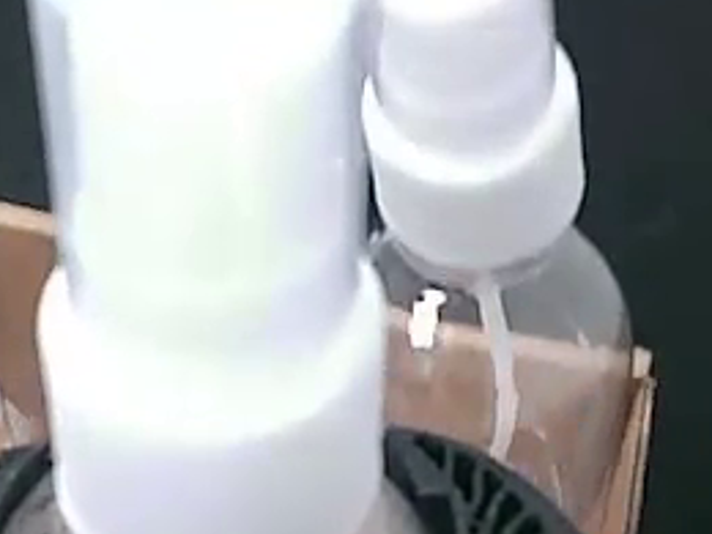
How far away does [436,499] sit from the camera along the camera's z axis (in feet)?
0.36

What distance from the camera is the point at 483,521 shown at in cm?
11.0

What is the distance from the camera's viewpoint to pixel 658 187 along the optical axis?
0.987 ft

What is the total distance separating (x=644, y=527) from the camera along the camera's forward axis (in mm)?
237

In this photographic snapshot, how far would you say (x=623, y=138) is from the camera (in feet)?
1.03

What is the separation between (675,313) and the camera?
0.897 feet

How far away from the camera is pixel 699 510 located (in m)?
0.24

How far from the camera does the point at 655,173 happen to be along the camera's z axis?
30.4 cm
